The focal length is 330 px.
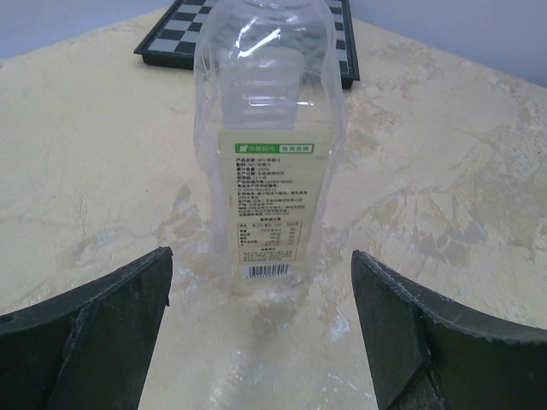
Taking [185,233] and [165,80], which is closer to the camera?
[185,233]

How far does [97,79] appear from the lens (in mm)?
445

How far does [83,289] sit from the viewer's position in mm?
99

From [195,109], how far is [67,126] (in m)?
0.146

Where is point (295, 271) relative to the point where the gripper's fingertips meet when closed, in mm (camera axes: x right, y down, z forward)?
(20, 22, 96)

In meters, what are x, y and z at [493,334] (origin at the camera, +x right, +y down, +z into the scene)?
(0.042, 0.025, 0.065)

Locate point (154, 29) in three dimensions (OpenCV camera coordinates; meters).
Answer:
(-0.191, -0.273, 0.504)

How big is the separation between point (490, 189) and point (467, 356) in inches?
14.69

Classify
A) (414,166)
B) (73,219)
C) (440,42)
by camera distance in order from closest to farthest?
1. (73,219)
2. (414,166)
3. (440,42)

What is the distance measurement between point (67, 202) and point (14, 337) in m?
0.291

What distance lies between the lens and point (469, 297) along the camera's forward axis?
282mm

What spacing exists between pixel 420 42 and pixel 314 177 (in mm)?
584

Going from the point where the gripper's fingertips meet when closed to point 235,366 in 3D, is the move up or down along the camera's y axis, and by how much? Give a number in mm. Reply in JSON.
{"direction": "down", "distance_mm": 87}

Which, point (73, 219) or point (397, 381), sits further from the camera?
point (73, 219)

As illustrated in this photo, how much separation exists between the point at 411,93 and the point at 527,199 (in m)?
0.218

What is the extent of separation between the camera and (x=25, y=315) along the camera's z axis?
0.080 metres

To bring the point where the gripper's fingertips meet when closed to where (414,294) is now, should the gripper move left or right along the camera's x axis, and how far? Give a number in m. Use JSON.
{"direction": "right", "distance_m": 0.048}

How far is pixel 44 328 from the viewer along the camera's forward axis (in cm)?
7.0

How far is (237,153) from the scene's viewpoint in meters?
0.152

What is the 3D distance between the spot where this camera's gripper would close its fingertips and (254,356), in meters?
0.122

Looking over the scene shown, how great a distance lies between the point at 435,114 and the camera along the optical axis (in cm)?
45.8

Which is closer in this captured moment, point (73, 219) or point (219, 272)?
point (219, 272)

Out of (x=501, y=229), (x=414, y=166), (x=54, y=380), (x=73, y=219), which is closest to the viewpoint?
(x=54, y=380)

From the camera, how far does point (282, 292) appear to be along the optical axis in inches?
10.67

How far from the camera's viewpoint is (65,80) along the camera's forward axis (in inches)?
17.23

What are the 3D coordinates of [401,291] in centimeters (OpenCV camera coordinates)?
(3.7, 2.5, 10.0)

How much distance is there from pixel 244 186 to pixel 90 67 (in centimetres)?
43.0
